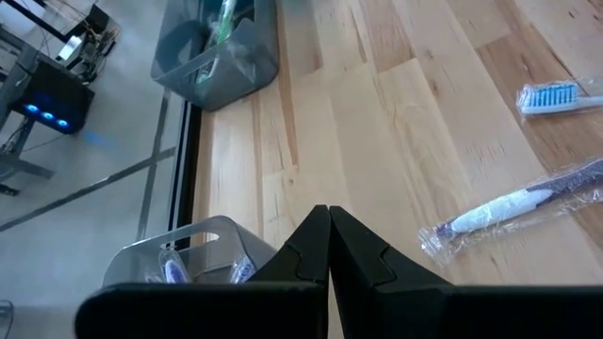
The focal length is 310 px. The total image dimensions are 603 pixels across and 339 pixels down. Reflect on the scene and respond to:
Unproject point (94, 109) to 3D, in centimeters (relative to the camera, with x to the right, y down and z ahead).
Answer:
(-207.9, -62.3, 300.4)

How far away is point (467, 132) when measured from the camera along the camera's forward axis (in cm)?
23.8

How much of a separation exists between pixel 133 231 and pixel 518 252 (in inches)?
81.62

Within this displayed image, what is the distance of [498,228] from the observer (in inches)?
7.88

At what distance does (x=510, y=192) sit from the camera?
206 mm

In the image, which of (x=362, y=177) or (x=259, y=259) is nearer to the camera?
(x=259, y=259)

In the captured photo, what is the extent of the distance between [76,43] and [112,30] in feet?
1.734

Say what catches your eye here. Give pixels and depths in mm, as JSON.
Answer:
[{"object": "table", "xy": [327, 169], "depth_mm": 289}]

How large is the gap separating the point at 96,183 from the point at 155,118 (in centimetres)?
68.9

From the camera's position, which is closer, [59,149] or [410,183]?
[410,183]

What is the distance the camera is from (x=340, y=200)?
268 millimetres

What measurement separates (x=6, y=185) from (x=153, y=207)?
7.646ft

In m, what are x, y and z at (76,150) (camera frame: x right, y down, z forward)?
(-2.108, -0.205, 2.804)

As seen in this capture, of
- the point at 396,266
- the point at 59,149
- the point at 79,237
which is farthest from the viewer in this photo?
the point at 59,149

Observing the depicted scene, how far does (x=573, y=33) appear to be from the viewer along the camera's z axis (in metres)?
0.231

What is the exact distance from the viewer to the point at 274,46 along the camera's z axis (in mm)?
394

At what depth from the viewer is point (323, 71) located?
0.348 m

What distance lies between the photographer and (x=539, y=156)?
0.207 m
